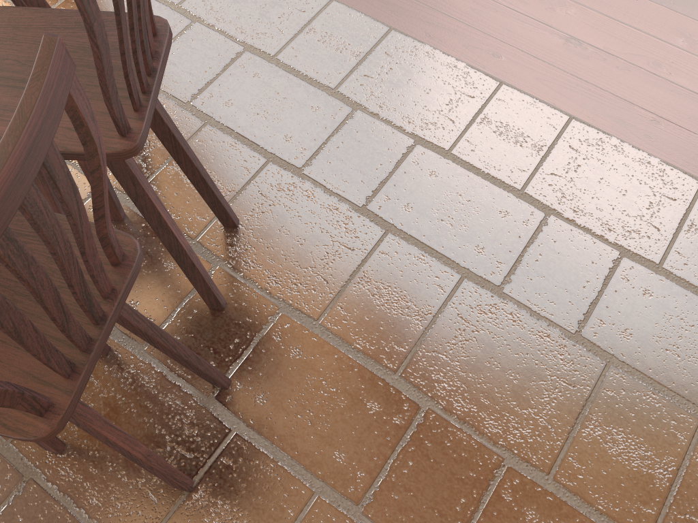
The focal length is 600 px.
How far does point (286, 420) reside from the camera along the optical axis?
5.87 feet

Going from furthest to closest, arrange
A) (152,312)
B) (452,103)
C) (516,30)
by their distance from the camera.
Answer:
(516,30), (452,103), (152,312)

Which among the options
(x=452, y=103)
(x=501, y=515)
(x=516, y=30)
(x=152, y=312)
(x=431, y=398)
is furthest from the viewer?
(x=516, y=30)

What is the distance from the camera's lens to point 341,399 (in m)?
1.82

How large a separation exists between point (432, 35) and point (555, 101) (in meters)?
0.57

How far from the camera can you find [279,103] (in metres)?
2.33

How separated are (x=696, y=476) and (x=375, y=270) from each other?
111 centimetres

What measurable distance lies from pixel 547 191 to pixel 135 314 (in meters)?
1.49

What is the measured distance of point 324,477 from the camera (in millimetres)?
1718

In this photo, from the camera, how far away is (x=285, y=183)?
85.3 inches

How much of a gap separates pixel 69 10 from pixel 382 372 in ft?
4.15

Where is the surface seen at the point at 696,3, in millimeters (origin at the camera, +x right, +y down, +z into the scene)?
(1485, -1106, 2585)

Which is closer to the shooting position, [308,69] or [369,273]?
[369,273]

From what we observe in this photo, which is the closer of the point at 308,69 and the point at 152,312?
the point at 152,312

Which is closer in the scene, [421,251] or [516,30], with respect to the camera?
[421,251]

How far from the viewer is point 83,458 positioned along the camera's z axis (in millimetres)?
1740

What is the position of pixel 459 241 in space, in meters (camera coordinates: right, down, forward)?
(0.38, -0.07, 2.06)

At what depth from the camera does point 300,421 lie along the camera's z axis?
70.4 inches

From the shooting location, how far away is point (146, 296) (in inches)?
77.4

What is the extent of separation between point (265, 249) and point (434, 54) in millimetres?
1094

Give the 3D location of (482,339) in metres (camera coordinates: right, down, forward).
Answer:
(0.42, 0.25, 1.91)

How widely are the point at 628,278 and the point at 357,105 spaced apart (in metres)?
1.16

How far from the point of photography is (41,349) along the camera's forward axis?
836mm
